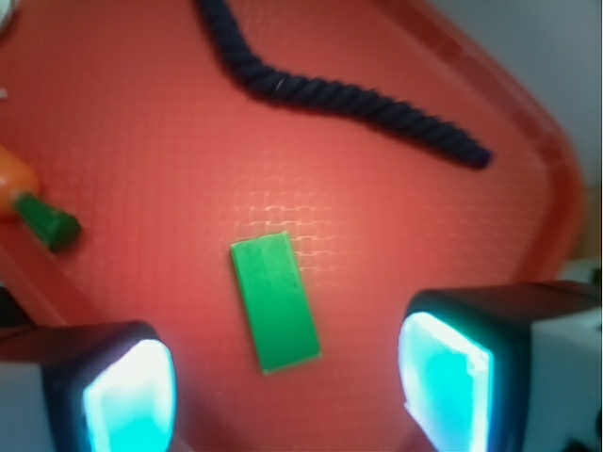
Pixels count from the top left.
Of pixel (175,285) and pixel (191,72), which sits deeper in the scene?
pixel (191,72)
What's the distance from my viewpoint to pixel (404,164)? A rough figure will do. Spell it out.
nineteen centimetres
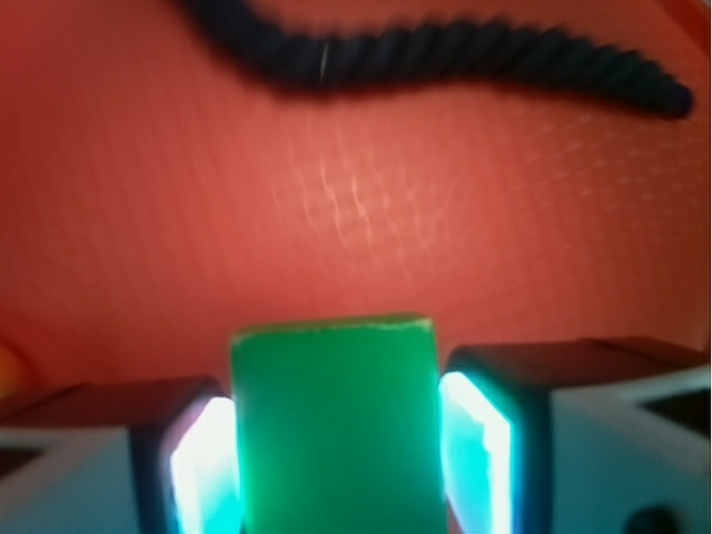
What's the distance from my viewpoint to pixel (29,136)? A rough figure will do. Spell it out.
eleven centimetres
